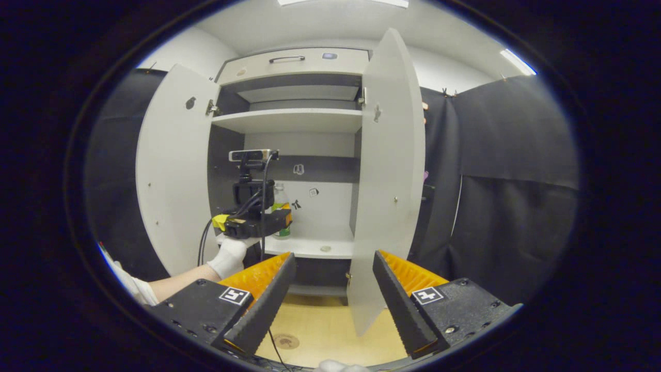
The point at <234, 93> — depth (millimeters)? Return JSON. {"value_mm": 439}
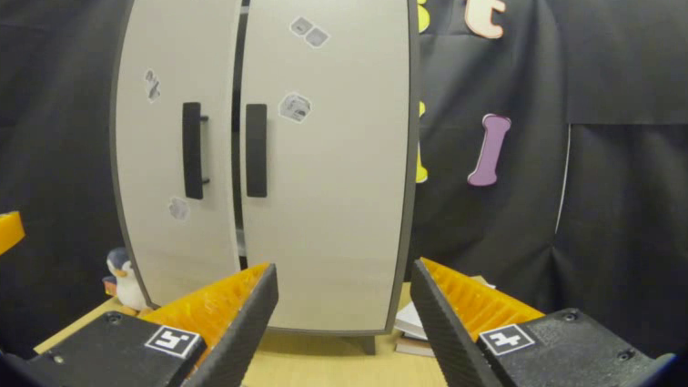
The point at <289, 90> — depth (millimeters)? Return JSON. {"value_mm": 369}
